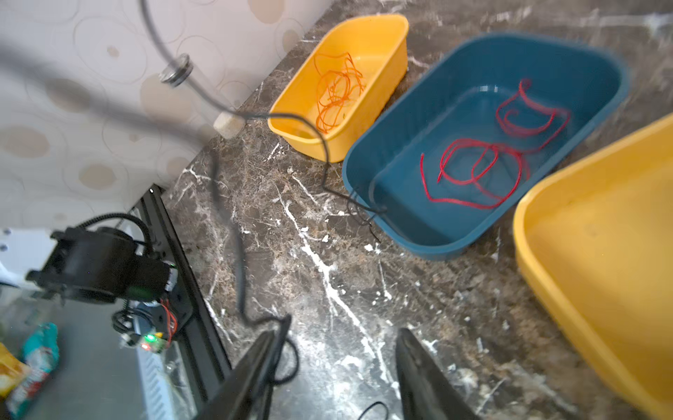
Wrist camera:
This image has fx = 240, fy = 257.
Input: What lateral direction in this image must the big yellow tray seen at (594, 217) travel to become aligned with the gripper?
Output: Left
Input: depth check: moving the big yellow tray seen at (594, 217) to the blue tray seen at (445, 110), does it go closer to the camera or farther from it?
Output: Farther
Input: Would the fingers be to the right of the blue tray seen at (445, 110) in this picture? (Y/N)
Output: N
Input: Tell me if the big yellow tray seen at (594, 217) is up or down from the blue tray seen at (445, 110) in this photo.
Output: Down
